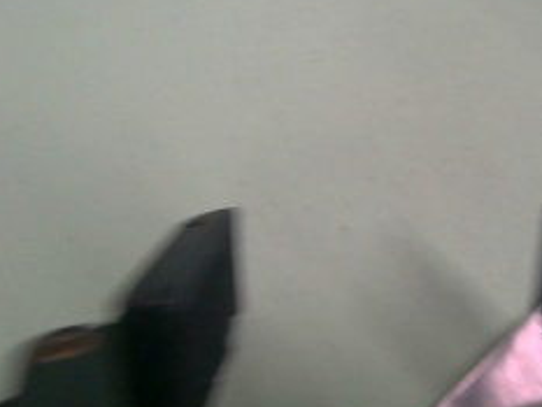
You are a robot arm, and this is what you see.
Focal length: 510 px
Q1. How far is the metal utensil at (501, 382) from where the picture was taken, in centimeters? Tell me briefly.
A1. The metal utensil at (501, 382) is at a depth of 12.5 cm.

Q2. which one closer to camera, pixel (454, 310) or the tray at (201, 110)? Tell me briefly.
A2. Weighing pixel (454, 310) against the tray at (201, 110) for camera distance, the nearer is pixel (454, 310).

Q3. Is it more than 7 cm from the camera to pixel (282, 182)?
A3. yes

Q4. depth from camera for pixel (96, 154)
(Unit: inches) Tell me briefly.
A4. Seen from the camera, pixel (96, 154) lies at a depth of 6.7 in.

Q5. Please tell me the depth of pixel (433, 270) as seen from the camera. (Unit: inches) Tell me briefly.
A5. Pixel (433, 270) appears at a camera distance of 5.4 in.

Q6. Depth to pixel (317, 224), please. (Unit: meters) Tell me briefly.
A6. Pixel (317, 224) is at a depth of 0.149 m.

